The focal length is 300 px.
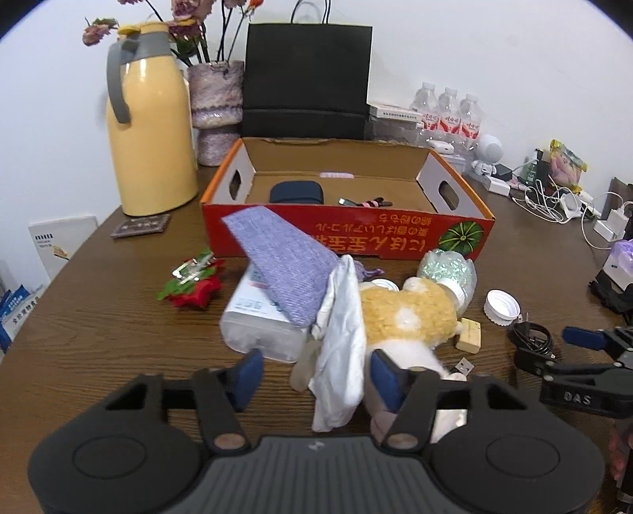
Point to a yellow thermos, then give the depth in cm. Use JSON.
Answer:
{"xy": [148, 131], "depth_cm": 34.1}

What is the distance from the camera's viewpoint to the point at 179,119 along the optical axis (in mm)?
374

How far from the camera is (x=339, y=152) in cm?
47.0

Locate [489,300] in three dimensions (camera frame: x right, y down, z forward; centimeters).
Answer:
(17.6, 4.0, 26.0)

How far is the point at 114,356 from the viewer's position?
7.86 inches

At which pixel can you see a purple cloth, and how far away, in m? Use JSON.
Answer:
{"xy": [281, 261], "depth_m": 0.208}

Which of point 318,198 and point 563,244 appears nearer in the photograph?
point 318,198

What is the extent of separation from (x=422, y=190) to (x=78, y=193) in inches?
38.89

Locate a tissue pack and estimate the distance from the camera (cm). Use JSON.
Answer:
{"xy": [257, 320], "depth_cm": 19.5}

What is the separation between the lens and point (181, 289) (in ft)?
0.769

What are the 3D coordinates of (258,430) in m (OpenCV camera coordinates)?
(-0.039, 0.112, 0.165)

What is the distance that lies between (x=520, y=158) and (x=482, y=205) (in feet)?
2.000

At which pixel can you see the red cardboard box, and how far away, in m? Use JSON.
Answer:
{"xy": [395, 233], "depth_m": 0.306}

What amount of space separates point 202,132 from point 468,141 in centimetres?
63.2

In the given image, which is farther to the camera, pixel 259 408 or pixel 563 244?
pixel 563 244

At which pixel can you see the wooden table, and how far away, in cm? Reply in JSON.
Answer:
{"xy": [102, 324], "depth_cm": 22.6}

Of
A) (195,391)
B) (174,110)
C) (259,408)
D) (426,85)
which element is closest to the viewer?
(195,391)

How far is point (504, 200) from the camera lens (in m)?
0.581

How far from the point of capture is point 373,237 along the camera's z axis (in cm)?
30.9

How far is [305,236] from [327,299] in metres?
0.064

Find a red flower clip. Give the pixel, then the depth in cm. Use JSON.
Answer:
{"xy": [192, 280], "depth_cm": 23.8}

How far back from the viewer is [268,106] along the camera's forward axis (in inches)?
21.50

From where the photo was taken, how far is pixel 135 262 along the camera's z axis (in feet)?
1.016
